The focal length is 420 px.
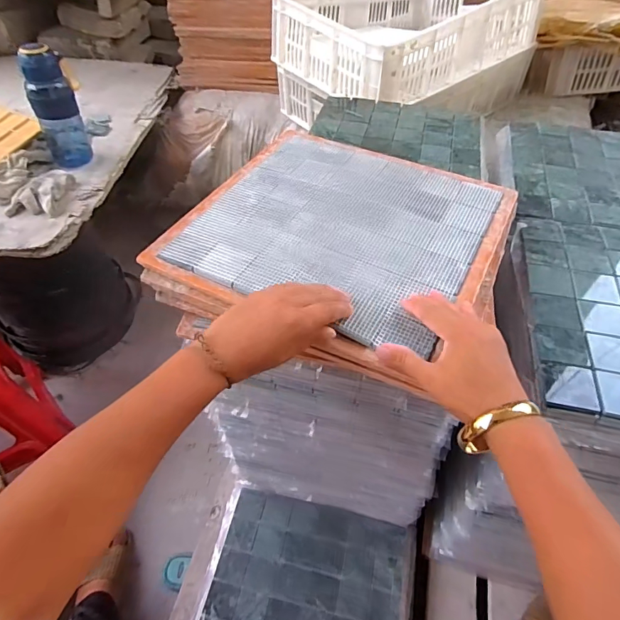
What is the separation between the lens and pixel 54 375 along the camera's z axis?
115.1cm

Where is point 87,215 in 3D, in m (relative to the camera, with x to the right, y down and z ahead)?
(-0.465, -0.198, 0.879)

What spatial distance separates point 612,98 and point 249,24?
124.8 cm

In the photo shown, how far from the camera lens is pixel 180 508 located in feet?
3.111

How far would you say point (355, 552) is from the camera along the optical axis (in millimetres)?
725

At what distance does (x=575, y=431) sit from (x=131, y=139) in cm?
111.2

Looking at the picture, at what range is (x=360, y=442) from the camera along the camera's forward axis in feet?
1.917

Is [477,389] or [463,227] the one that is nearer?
[477,389]

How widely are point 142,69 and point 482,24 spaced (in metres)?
1.041

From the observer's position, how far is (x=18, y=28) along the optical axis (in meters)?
1.313

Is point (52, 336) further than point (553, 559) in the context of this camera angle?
Yes

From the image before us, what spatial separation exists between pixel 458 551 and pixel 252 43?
136.4 cm

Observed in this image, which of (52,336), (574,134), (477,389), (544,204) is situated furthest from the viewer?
(52,336)

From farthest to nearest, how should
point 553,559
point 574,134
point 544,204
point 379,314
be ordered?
1. point 574,134
2. point 544,204
3. point 379,314
4. point 553,559

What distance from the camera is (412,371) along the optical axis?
1.163 feet

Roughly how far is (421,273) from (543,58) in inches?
47.04

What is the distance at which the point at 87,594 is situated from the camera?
76.4 centimetres

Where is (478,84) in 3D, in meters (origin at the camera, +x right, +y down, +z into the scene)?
(0.415, -0.557, 1.076)

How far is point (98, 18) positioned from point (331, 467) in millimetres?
1576

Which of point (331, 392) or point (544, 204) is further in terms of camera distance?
point (544, 204)

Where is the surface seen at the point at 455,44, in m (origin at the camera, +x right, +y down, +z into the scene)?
(0.309, -0.565, 0.929)

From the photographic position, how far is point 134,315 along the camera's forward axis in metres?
1.285

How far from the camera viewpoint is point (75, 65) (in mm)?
1275
